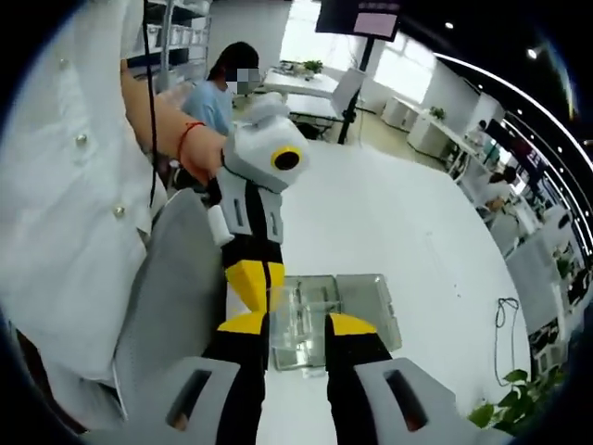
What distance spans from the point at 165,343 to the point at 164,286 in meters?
0.084

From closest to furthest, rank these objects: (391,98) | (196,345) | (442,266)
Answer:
(196,345)
(442,266)
(391,98)

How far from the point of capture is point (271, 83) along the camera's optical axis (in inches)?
64.64

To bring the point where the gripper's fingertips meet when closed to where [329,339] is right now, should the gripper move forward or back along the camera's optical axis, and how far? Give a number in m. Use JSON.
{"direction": "back", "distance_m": 0.040}

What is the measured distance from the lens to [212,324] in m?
0.299

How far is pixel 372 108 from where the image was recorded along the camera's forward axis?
4.113 metres

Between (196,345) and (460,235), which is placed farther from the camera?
(460,235)

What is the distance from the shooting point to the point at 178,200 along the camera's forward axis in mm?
270

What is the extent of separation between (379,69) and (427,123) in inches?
78.58

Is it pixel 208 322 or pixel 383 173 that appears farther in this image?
pixel 383 173

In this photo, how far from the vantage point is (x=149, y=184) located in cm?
19.8

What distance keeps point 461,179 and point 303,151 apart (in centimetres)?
229.5

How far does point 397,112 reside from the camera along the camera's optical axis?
3.572 meters

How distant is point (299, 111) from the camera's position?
0.718m

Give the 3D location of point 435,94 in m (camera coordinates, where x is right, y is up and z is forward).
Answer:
(3.752, 3.585, 3.353)

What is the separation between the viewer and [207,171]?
19.9 centimetres

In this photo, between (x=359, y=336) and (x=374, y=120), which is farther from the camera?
(x=374, y=120)

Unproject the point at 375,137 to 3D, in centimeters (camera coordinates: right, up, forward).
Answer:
(138.4, 156.8, 299.9)

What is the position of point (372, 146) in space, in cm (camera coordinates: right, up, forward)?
(118.1, 125.8, 270.8)

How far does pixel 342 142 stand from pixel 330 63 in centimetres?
394.4

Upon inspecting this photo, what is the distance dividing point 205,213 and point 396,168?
794 mm

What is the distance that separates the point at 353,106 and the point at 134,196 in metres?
0.988

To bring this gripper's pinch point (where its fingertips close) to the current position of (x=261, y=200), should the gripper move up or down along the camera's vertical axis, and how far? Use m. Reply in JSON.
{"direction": "up", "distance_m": 0.088}

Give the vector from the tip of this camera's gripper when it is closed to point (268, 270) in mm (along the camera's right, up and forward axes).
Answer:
(-28, 26, 34)

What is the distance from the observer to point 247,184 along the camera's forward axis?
18.1 cm

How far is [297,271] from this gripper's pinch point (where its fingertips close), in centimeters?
26.4

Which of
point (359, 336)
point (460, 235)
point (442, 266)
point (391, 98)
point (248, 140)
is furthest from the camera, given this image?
point (391, 98)
